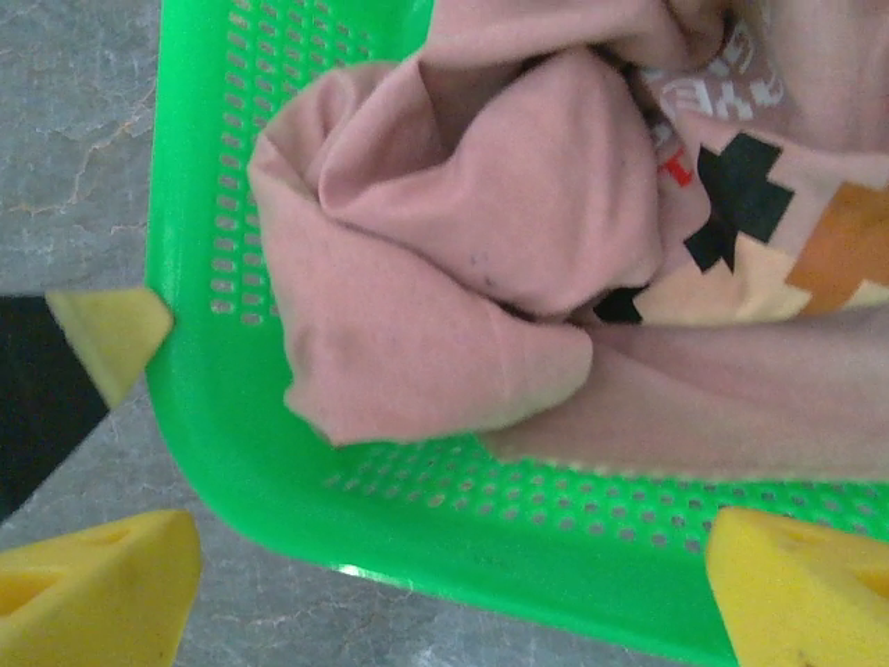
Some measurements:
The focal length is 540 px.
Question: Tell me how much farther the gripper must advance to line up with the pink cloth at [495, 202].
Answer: 76 millimeters

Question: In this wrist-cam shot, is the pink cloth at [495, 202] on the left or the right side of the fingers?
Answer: right

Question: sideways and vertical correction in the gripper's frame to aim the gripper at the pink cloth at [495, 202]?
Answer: 12 millimeters right / 40 millimeters up

